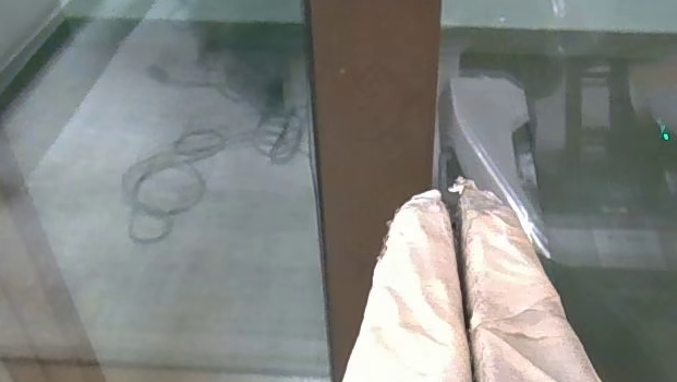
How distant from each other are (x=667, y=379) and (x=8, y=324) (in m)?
0.714

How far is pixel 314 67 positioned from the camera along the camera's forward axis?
45.2cm

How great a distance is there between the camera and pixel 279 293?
26.58 inches

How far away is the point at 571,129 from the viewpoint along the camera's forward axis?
55.0 cm

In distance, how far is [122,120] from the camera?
1.828ft

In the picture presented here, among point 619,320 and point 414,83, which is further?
point 619,320

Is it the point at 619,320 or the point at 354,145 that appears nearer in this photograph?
the point at 354,145

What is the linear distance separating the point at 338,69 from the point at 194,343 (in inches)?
15.74

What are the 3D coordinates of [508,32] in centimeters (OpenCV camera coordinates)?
(11.9, -11.0, 49.6)

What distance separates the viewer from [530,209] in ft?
1.969

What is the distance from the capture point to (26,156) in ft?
1.926

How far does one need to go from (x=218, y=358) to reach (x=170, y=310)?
85mm

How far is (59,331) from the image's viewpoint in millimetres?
743

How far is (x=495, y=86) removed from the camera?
525 mm

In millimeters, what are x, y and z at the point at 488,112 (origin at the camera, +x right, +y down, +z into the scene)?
(115, -59, 539)

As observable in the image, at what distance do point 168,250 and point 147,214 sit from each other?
4.4cm

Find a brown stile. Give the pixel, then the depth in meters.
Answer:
(372, 69), 0.450 meters
